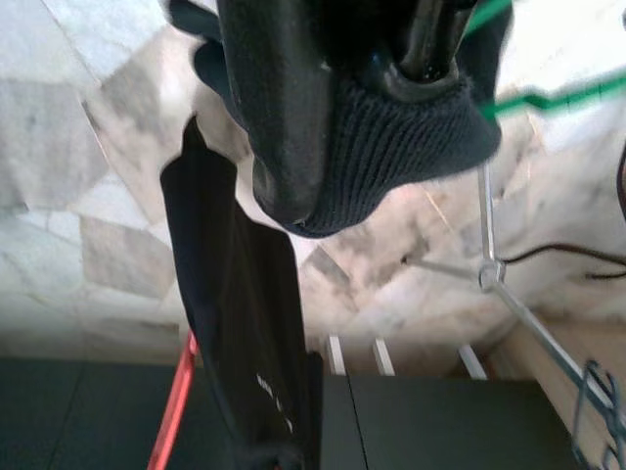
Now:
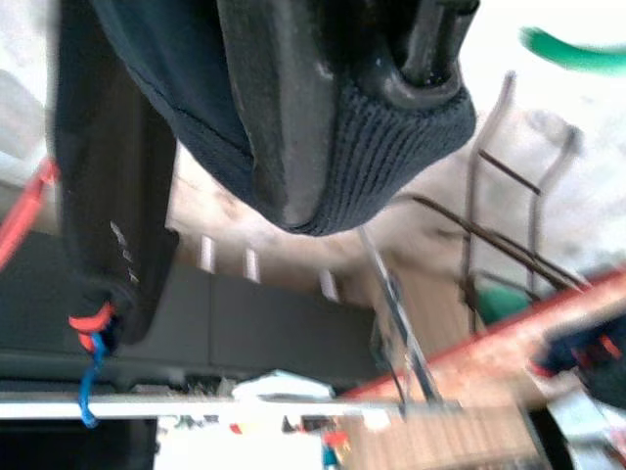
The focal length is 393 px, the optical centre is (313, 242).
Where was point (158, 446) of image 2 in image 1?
out of view
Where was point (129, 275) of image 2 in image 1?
[287, 425]
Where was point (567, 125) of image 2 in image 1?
out of view
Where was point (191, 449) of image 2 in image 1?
out of view
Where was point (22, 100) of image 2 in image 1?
[157, 250]
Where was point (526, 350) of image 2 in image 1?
out of view
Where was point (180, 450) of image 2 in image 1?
out of view
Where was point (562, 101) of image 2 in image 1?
out of view
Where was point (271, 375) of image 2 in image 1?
out of view
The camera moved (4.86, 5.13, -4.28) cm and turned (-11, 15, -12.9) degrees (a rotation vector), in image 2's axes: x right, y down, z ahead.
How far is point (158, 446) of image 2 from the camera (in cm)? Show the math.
Same point in image 1: out of view, so can't triangulate
Depth: about 124.0 cm
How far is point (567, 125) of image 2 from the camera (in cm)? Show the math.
Same point in image 1: out of view, so can't triangulate
Depth: about 123.0 cm
